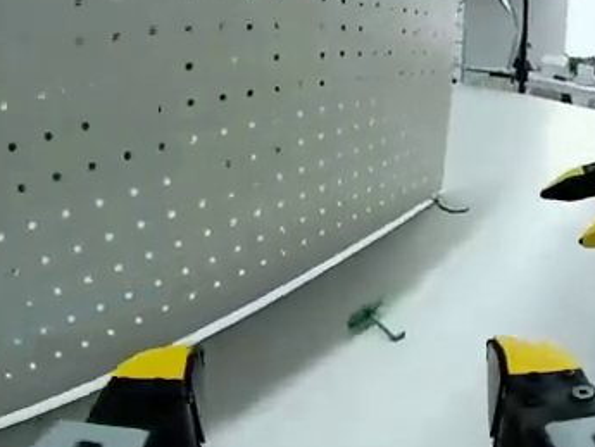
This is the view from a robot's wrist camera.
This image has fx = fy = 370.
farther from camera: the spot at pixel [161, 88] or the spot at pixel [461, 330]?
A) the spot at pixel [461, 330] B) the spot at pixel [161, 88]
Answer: A) the spot at pixel [461, 330]
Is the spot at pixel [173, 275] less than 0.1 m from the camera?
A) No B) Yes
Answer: A) No
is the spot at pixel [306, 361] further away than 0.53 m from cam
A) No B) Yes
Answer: A) No
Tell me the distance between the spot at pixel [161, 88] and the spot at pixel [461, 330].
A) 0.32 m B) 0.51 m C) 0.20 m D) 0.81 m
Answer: A) 0.32 m
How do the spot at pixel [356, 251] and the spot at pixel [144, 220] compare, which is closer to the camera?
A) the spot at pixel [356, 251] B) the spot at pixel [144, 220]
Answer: B) the spot at pixel [144, 220]
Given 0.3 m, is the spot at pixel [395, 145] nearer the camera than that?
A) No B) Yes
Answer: A) No
